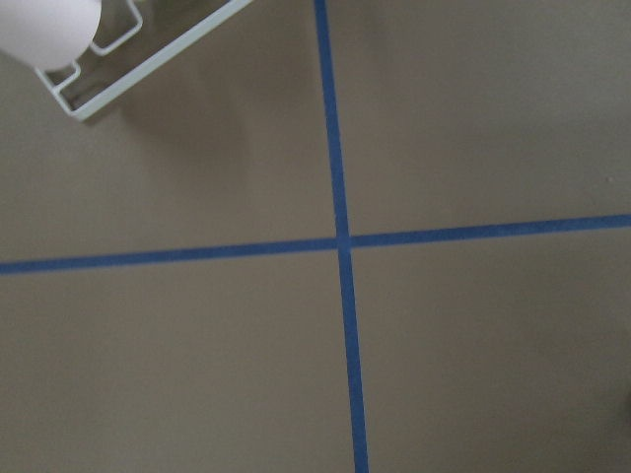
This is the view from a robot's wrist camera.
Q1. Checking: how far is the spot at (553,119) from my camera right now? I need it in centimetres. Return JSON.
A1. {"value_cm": 35.6}

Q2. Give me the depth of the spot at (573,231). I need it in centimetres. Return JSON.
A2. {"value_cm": 34.7}

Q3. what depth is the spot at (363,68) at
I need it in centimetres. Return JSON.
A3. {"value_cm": 36.9}

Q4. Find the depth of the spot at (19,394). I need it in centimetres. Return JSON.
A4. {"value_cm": 35.5}

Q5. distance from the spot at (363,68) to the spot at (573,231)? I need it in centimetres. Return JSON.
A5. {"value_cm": 20.6}

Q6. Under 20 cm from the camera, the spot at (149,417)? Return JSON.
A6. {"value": false}

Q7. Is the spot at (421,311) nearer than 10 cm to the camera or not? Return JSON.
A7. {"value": false}

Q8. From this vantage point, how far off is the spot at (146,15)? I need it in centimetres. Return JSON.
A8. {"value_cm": 38.1}

